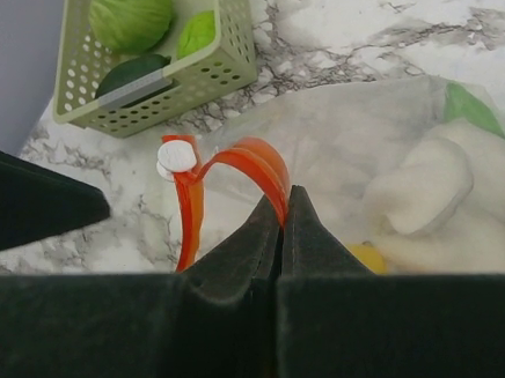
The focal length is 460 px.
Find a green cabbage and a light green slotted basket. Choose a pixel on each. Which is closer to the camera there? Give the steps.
Green cabbage: pixel (132, 2), depth ≈ 49.0 cm
Light green slotted basket: pixel (199, 78), depth ≈ 42.9 cm
Comparison: 42.9 < 49.0
Closer: light green slotted basket
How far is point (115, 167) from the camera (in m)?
0.518
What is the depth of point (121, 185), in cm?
50.3
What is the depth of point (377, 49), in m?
0.420
